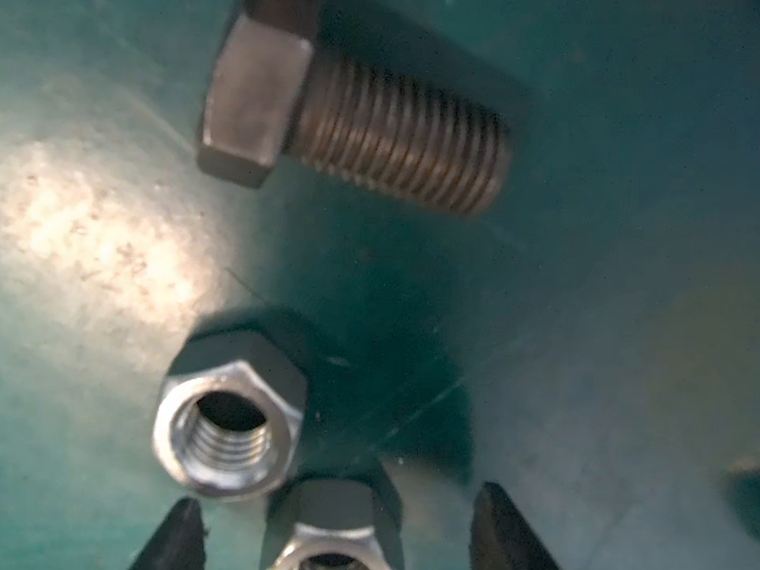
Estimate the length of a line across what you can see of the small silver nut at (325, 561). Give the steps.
Real span ≈ 2.5 cm
Opposite edges: (262, 559), (403, 565)
Span in pixels = √((403 − 262)² + (565 − 559)²) = 141 px
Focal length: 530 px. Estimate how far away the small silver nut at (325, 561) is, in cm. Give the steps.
Depth = focal length × real span / span in pixels = 530 × 2.5 / 141 = 9.4 cm
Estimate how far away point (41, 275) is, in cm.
9.2
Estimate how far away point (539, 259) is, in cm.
8.9
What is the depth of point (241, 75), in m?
0.062
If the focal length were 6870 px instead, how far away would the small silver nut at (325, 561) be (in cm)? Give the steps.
Depth = focal length × real span / span in pixels = 6870 × 2.5 / 141 = 121.8 cm
